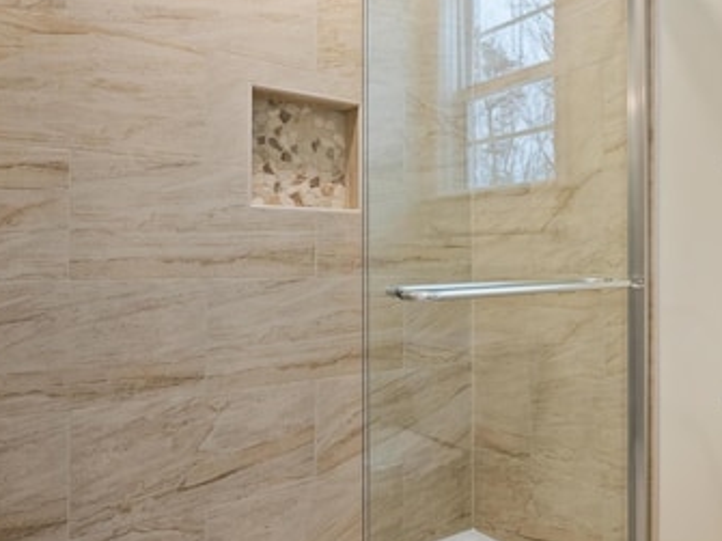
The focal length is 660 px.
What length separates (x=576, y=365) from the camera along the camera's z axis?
1.51 meters

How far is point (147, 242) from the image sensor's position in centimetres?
168

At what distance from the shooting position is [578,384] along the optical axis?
152cm

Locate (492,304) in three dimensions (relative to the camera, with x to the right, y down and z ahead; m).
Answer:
(0.28, 0.07, 1.35)

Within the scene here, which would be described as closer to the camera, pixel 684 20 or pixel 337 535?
pixel 684 20

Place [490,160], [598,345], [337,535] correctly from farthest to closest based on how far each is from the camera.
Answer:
[337,535]
[598,345]
[490,160]

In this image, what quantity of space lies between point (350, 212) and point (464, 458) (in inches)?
32.3

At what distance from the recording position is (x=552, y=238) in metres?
1.44

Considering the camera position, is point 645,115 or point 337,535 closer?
point 645,115

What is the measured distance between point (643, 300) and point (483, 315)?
0.53 meters

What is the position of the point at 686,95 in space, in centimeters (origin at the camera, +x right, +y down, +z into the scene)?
(79, -43, 149)

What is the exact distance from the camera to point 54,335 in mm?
1592

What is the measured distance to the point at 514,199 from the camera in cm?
135

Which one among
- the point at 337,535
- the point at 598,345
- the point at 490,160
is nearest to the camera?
the point at 490,160

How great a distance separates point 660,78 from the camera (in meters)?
1.55

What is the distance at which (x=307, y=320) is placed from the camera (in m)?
1.86

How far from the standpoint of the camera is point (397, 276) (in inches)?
46.6

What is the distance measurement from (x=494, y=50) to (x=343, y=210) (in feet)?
2.43

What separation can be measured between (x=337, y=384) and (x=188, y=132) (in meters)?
0.77

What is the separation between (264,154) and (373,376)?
0.87 m

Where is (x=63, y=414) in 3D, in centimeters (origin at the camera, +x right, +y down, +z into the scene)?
(-62, 31, 161)

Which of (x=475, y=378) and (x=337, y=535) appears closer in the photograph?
(x=475, y=378)

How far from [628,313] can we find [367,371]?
0.77 m
